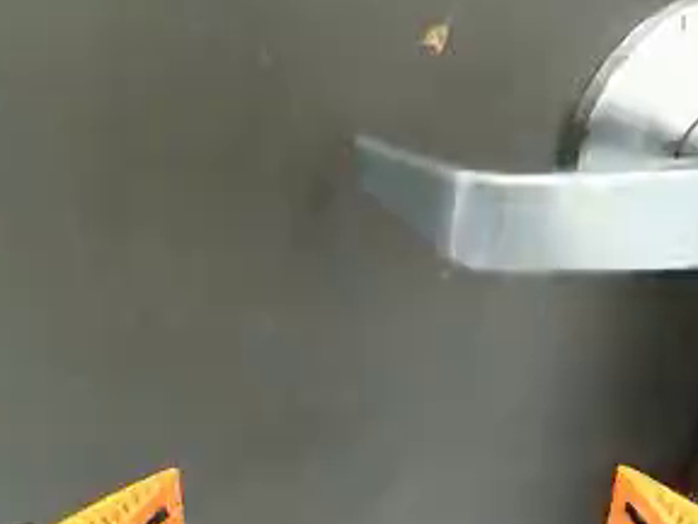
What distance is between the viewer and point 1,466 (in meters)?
0.184

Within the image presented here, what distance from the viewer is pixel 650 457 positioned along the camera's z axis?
9.23 inches

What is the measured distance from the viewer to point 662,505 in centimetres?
14.2

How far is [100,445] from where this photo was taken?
0.186m
